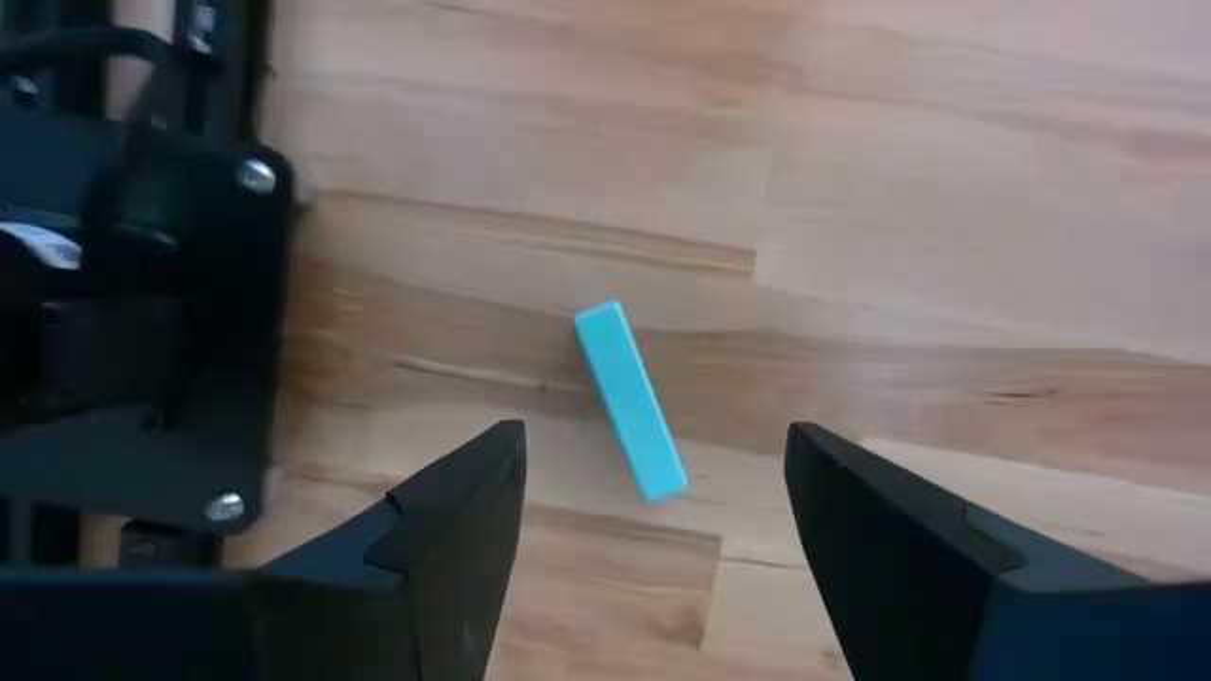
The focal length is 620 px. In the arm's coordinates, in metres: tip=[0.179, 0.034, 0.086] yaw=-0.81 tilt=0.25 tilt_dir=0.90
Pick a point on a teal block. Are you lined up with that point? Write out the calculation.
Teal block: pixel (631, 401)
Going straight down, the gripper lands at: (653, 385)
Gap right in the image ≈ -0.008 m
Gap up in the image ≈ -0.005 m
Image right, in the arm's axes = (cos(yaw), sin(yaw)) = (cos(-0.81), sin(-0.81)) = (0.689, -0.724)
Image up, in the arm's axes = (-sin(yaw), cos(yaw)) = (0.724, 0.689)
Move = gap right × image right + gap up × image up = -0.008 × (0.689, -0.724) + (-0.005) × (0.724, 0.689) = (-0.009, 0.002) m
New position = tip + move = (0.179, 0.034) + (-0.009, 0.002) = (0.170, 0.036) m
Distance to move = √((-0.009)² + 0.002²) = 0.009 m
Lined up (within 0.02 m)? 0.009 < 0.02, so yes
